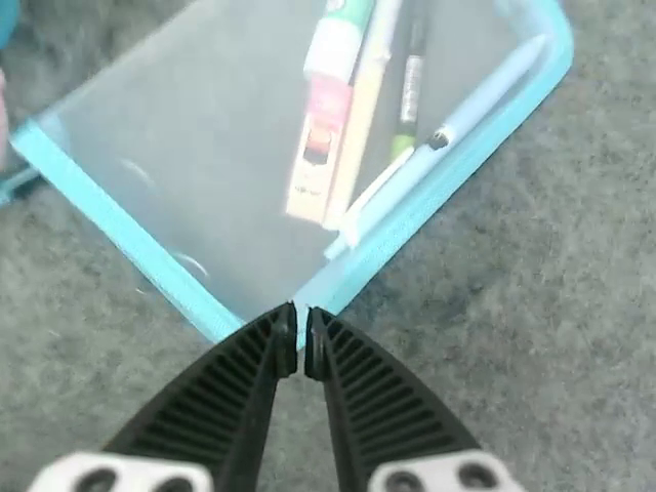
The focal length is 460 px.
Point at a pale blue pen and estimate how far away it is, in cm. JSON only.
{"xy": [402, 176], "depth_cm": 20.2}
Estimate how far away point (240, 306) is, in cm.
19.4
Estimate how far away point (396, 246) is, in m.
0.201
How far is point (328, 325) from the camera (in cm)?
12.3
